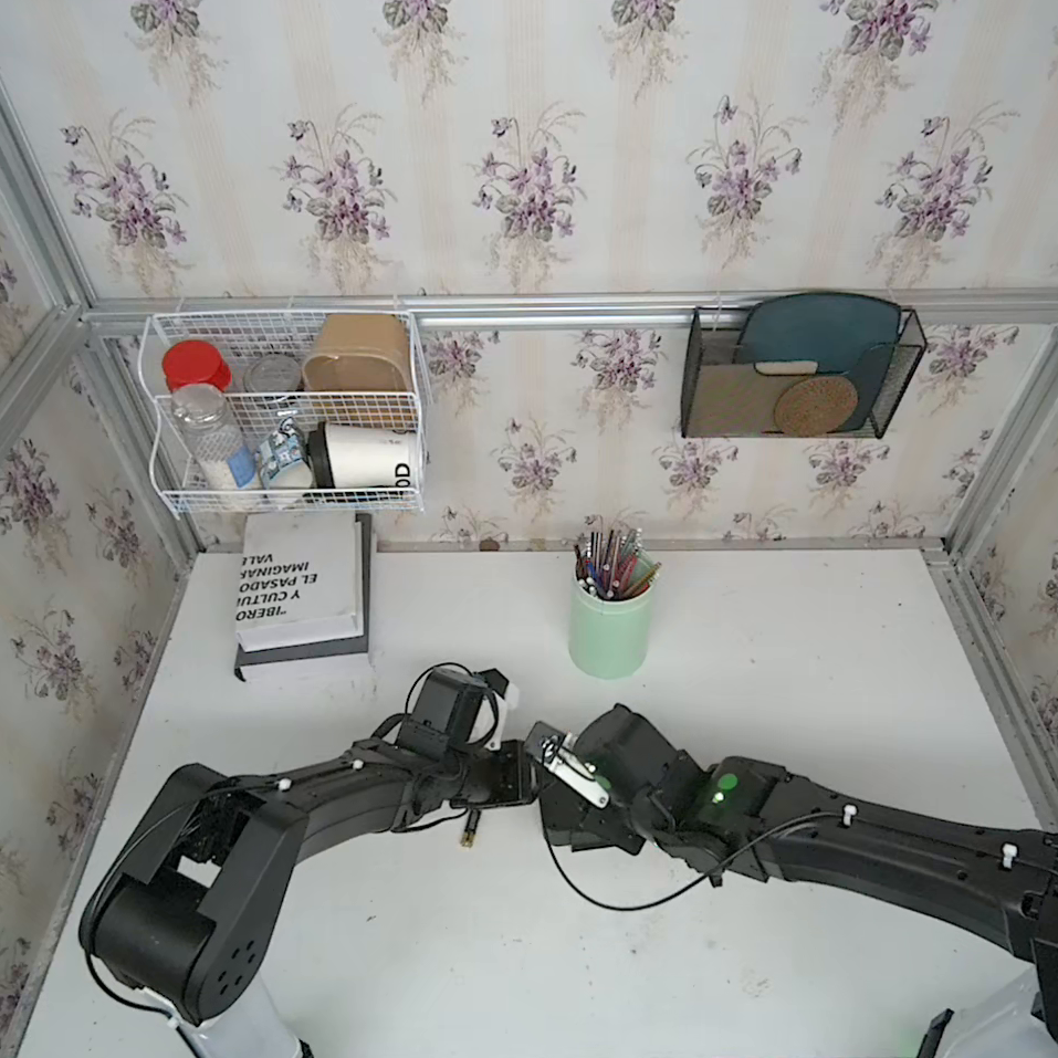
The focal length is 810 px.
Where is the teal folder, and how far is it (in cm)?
(848, 336), 96.0 cm
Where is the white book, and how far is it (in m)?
(301, 580), 1.074 m
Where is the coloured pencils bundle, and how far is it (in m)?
(610, 565), 1.016 m
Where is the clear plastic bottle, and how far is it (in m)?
(208, 427), 0.874 m
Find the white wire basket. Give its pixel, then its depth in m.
(284, 411), 0.954 m
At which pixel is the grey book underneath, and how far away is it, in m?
(320, 649), 1.083 m
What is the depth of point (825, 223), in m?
0.92
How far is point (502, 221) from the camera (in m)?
0.92
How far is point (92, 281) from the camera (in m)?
0.95
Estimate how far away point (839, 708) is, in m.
1.06
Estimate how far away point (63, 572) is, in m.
0.96
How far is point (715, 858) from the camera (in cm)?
58.1
